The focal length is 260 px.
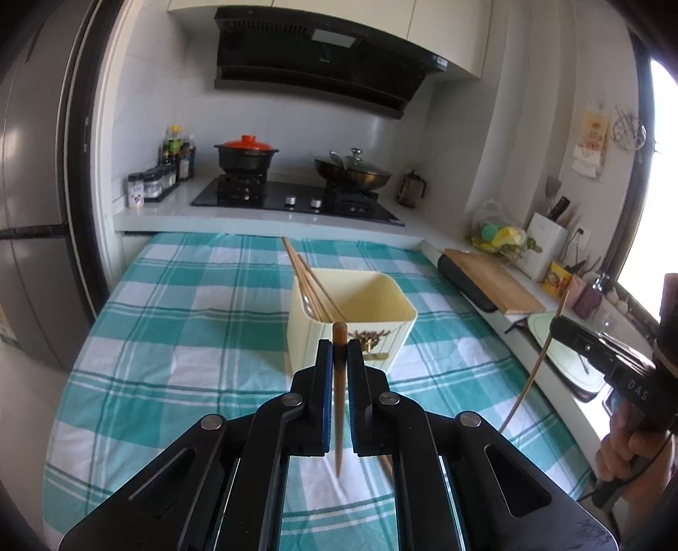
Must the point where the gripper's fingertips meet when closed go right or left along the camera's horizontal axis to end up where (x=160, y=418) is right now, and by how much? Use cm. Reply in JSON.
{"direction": "left", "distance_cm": 22.6}

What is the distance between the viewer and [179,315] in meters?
0.41

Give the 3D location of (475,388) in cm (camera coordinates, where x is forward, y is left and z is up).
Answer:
(40.4, -25.5, -19.9)

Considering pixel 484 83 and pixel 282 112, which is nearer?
pixel 484 83

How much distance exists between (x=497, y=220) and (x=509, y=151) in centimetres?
33.4

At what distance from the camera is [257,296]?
0.51 m

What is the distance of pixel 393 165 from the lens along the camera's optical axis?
1273mm

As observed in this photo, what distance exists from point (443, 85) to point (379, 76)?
397 mm

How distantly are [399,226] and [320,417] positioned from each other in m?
0.91

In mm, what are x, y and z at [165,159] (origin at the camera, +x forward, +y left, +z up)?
(824, 708, 501)

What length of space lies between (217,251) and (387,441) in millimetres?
652

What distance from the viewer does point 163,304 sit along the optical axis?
41.8 cm

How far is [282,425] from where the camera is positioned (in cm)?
6.7

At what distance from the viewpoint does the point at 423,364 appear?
44.1 centimetres

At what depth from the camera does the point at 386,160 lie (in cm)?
125.3

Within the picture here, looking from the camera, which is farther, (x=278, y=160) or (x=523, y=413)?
(x=278, y=160)

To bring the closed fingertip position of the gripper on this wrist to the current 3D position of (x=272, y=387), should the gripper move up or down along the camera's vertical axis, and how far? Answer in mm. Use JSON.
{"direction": "down", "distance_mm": 116}

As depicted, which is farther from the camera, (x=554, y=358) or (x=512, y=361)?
(x=512, y=361)

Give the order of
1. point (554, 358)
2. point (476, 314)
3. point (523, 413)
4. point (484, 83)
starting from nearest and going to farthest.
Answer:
point (523, 413), point (554, 358), point (476, 314), point (484, 83)

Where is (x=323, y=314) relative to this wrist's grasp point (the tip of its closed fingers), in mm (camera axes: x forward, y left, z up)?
(247, 19, -14)

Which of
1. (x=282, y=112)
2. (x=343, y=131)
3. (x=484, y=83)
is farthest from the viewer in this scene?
(x=343, y=131)

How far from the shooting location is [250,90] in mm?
913

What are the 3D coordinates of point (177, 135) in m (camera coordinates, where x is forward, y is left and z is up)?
(0.860, 0.697, 0.633)

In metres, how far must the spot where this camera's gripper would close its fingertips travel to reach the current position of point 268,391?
0.25

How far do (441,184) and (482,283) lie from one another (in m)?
0.66

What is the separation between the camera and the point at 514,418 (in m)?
0.34

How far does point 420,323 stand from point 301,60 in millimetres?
1055
